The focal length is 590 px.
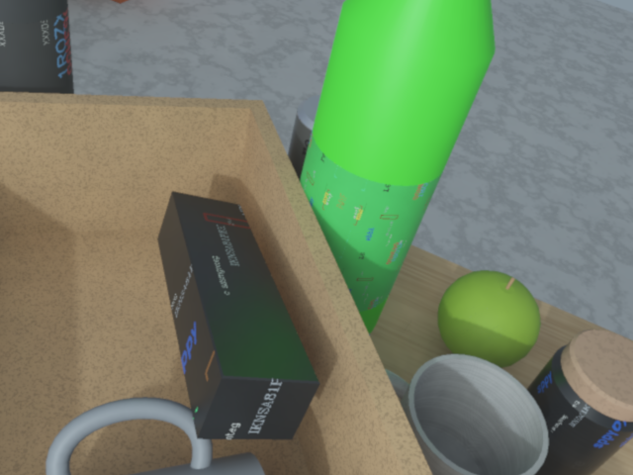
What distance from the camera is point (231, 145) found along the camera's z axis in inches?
18.22

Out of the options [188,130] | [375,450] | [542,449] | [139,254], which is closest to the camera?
[375,450]

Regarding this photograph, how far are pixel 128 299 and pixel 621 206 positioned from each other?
2.092 m

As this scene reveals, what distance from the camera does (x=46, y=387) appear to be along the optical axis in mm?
370

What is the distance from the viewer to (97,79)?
6.553 feet

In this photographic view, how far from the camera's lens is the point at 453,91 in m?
0.311

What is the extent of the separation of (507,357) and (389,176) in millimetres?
178

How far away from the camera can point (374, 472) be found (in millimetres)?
277

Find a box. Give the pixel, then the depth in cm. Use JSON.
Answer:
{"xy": [231, 325], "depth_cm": 28.9}

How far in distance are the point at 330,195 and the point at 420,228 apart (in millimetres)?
1439

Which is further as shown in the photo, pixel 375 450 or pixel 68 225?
pixel 68 225

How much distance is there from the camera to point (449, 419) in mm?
397

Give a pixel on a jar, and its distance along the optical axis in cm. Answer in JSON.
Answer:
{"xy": [593, 403], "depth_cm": 34.4}

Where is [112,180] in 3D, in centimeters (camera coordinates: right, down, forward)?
(-15.6, -4.3, 45.1)

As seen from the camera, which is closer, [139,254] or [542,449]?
[542,449]

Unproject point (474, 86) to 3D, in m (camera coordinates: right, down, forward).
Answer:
(0.085, -0.081, 0.320)

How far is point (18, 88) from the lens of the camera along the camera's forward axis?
0.434 meters

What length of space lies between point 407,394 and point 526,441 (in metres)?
0.080

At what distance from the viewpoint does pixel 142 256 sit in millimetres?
470
